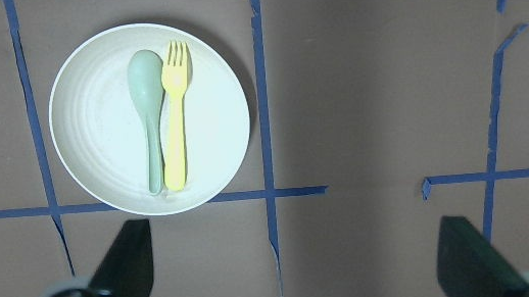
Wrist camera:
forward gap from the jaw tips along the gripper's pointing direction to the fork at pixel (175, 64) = 31.9cm
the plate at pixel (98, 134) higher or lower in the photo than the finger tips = higher
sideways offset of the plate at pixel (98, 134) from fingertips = 18.9cm left
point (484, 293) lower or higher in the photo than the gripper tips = lower
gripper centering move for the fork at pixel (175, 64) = 10.1cm left, then 2.3cm up
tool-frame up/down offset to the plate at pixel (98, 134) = 5.3cm down
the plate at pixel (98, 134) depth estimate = 50.5cm
